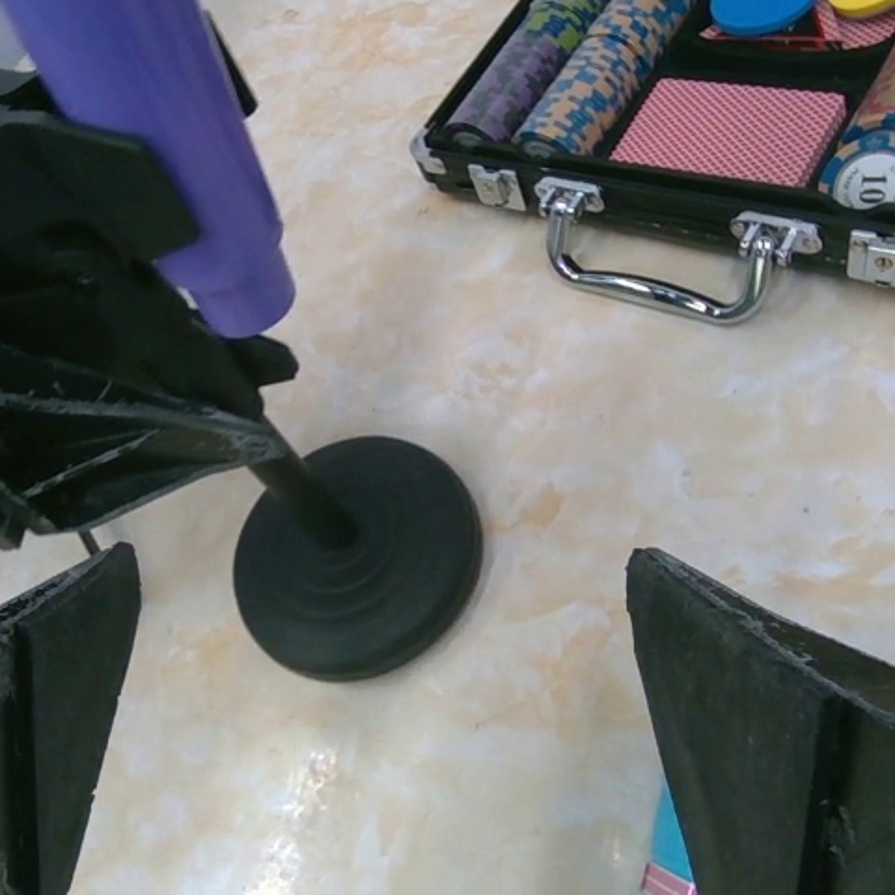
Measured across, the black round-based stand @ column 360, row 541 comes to 11.2 cm.
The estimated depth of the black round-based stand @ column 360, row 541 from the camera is 33.9 cm.
